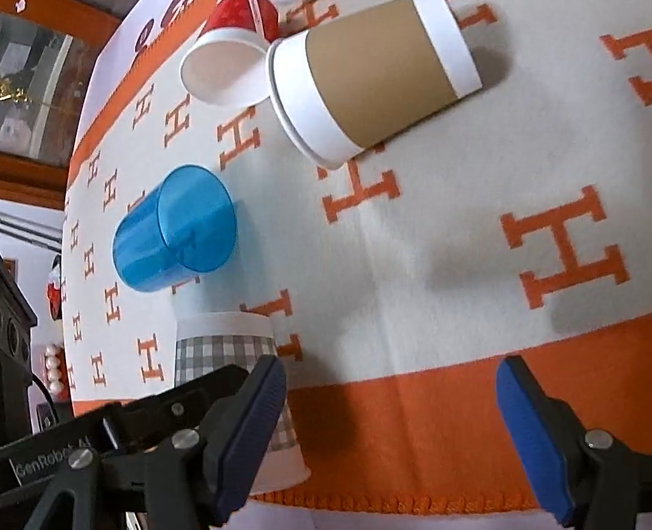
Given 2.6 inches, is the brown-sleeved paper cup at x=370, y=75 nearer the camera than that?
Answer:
No.
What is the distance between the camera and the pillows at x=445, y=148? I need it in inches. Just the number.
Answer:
No pillows in view.
